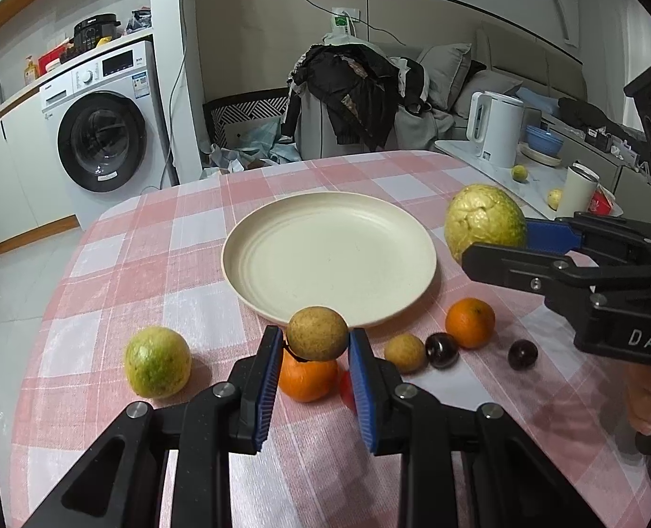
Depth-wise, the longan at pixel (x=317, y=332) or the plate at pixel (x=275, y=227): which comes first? That's the longan.
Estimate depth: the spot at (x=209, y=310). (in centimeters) 23.9 centimeters.
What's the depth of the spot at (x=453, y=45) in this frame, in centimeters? Approximately 123.6 centimeters.
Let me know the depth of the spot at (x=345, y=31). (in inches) Maybe 57.4 inches.
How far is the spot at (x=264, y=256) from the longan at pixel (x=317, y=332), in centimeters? approx 18.9 centimeters
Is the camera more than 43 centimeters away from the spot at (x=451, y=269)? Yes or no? No
